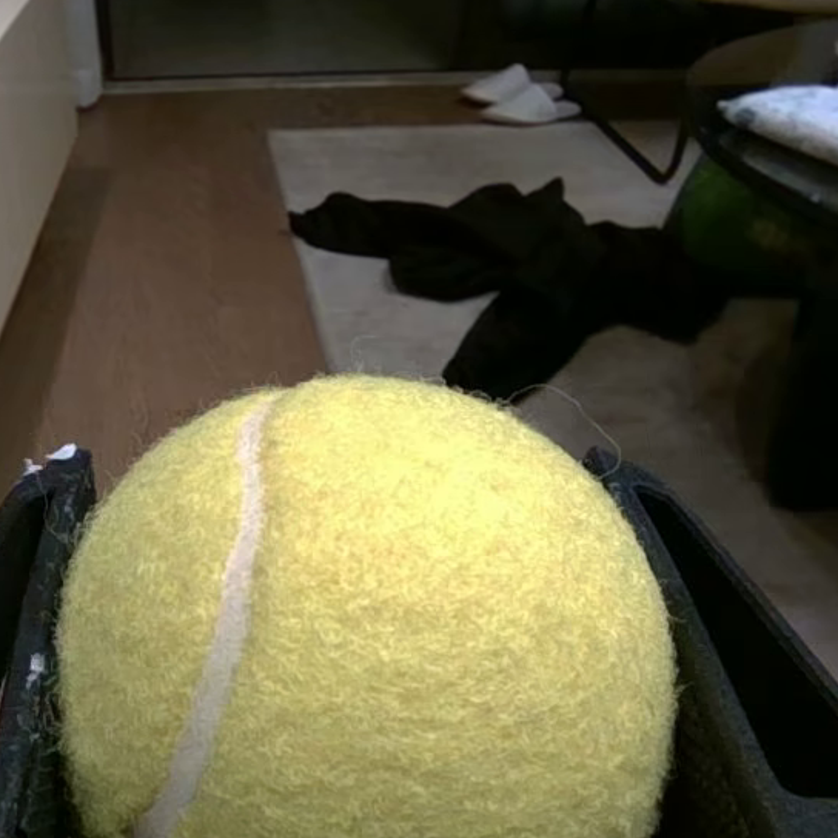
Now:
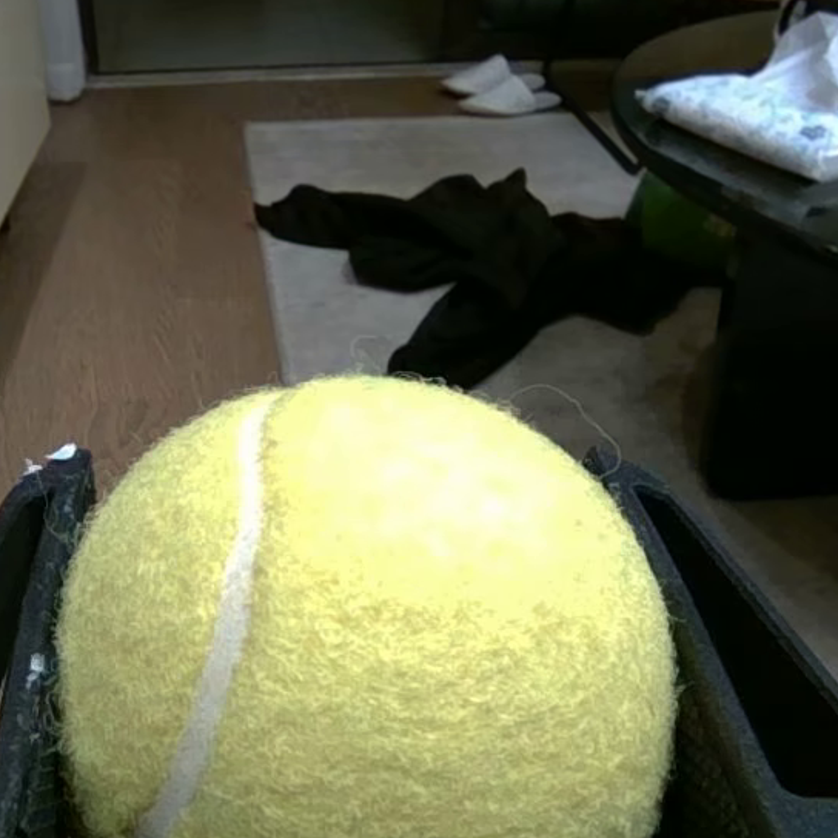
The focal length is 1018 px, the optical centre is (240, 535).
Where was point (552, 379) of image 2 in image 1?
[600, 389]
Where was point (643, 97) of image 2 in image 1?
[725, 108]
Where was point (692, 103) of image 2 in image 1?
[780, 114]
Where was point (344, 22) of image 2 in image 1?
[359, 30]
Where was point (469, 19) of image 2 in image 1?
[485, 28]
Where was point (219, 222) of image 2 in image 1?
[252, 230]
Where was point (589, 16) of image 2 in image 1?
[607, 26]
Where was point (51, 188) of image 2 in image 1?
[79, 195]
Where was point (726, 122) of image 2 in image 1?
[817, 133]
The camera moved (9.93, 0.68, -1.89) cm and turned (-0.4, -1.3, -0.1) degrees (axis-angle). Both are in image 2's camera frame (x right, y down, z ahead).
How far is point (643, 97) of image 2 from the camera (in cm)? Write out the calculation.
In image 1: (725, 108)
Lens distortion: too large to triangulate
Depth by eye: about 96.0 cm
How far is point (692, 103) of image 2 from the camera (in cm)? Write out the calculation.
In image 1: (780, 114)
Lens distortion: too large to triangulate
Depth by eye: about 91.6 cm
